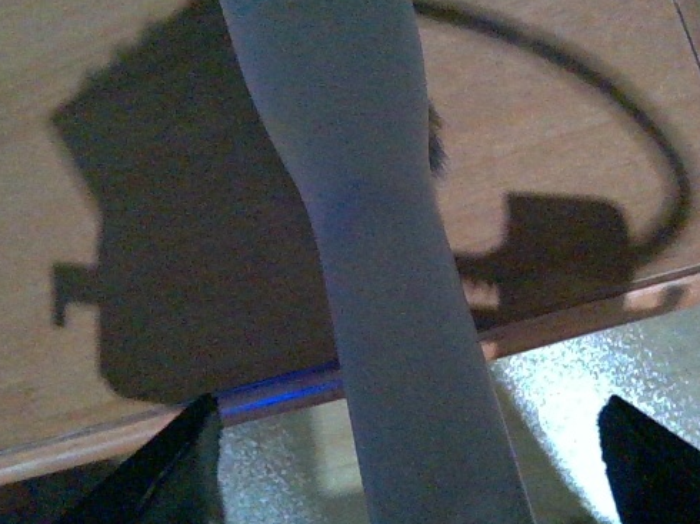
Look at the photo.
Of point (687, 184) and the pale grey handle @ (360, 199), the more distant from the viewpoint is point (687, 184).
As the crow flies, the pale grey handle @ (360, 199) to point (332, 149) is 1.1 cm.
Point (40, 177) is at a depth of 18.5 cm.
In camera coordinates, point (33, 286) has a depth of 18.1 cm.
